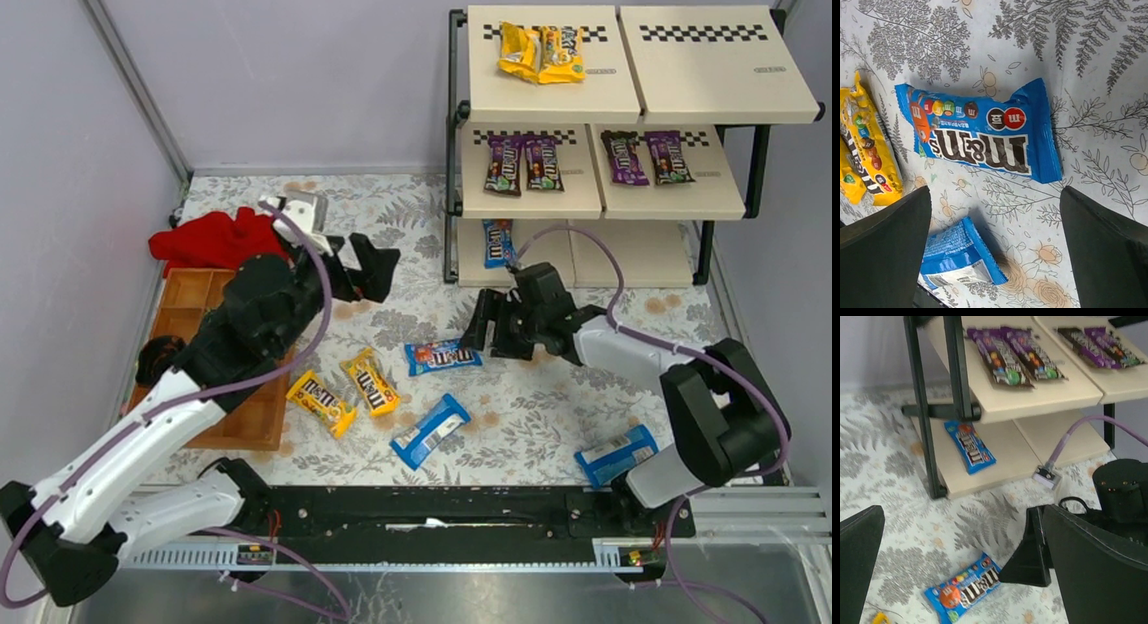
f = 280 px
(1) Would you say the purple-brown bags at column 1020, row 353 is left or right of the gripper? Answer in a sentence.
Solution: It's right for the purple-brown bags at column 1020, row 353.
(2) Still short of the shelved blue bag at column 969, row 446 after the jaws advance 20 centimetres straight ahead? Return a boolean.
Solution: true
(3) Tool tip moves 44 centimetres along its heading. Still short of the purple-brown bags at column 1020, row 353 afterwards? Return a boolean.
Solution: false
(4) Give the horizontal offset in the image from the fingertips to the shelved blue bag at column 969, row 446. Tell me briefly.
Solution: Close to 0.2 centimetres to the right.
